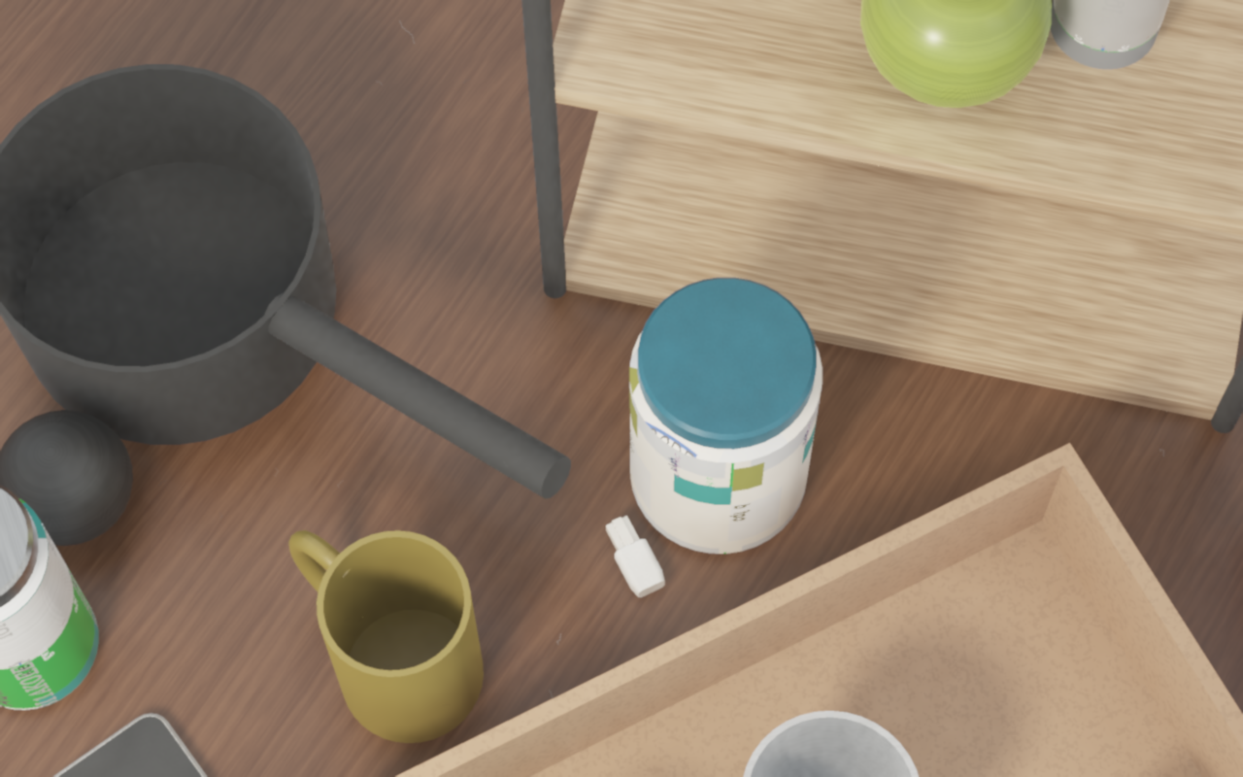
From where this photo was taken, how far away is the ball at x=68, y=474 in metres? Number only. 1.24
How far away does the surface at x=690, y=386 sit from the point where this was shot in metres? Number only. 1.17
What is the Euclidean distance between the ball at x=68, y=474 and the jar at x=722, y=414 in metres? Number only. 0.32
